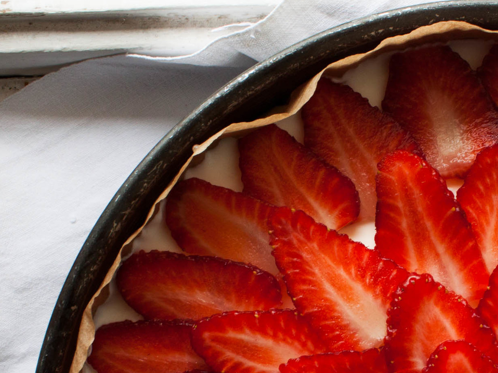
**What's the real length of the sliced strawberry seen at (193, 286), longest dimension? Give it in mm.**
Approximately 45 mm.

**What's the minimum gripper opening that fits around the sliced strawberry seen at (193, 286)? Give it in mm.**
Approximately 17 mm.

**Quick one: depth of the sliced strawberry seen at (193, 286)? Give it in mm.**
Approximately 258 mm.

